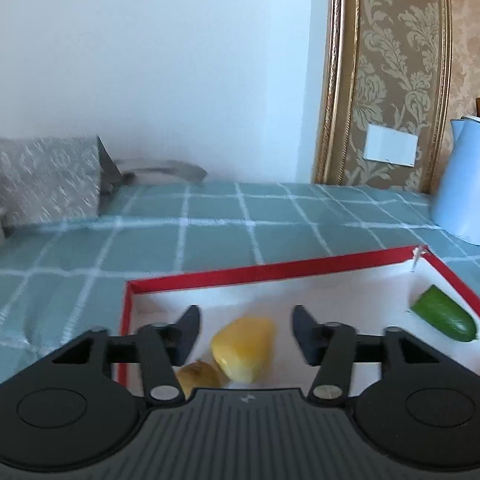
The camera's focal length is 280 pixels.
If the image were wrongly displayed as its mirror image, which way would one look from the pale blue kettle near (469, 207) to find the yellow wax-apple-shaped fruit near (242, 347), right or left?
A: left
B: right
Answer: B
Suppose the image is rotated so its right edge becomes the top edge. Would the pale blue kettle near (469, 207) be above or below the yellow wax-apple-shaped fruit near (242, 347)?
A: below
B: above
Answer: B
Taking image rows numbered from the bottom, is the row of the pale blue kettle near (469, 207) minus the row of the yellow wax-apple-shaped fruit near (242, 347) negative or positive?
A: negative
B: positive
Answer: B
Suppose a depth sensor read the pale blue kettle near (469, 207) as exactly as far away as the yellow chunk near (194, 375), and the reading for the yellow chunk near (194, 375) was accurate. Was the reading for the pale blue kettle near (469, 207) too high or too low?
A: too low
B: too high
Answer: A
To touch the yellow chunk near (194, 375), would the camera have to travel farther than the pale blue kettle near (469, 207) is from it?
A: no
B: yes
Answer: A
